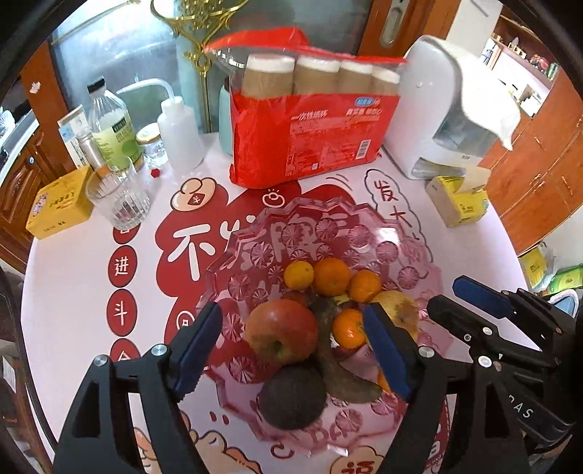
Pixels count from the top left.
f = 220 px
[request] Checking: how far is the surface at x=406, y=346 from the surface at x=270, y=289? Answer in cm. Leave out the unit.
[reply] 18.5
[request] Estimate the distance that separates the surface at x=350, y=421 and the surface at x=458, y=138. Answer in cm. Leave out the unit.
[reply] 47.7
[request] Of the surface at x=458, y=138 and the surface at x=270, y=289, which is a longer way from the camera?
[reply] surface at x=458, y=138
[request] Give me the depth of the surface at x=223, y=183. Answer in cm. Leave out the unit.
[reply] 33.2
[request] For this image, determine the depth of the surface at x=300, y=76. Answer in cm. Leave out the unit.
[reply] 21.1
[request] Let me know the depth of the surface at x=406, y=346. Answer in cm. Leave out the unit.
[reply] 7.5
